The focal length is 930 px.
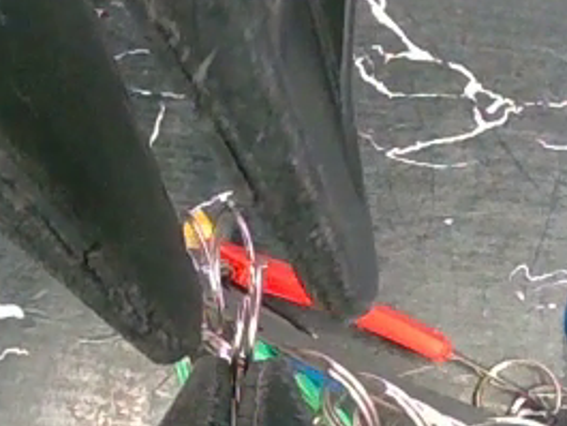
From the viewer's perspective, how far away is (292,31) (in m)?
0.093

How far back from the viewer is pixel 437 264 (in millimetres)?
267

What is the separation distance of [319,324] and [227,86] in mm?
184

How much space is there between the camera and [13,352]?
0.268 meters

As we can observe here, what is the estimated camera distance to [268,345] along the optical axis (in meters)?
0.263

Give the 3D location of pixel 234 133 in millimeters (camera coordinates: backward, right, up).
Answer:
(-91, -5, 8)

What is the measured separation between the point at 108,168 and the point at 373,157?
0.554 feet

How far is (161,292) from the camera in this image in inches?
4.57

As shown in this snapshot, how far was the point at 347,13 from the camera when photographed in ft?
0.385

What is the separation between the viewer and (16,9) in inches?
4.20

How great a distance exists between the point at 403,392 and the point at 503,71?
0.100 m

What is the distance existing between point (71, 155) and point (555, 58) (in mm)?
206

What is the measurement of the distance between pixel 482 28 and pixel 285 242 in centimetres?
20.0

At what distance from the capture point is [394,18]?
0.286 meters

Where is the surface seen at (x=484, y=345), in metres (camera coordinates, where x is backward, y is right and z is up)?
(-0.261, 0.057, -0.038)

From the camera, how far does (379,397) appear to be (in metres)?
0.256

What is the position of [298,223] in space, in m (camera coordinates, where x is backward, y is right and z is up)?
(-0.099, 0.002, -0.001)
